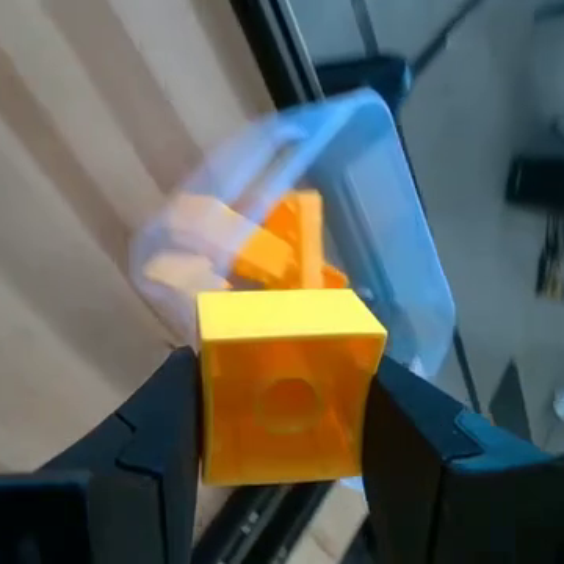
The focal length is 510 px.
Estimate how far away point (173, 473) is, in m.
0.07
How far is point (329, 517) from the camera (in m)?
0.44
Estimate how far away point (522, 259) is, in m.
2.64
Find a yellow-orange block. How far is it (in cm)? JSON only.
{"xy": [285, 336], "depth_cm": 8.8}
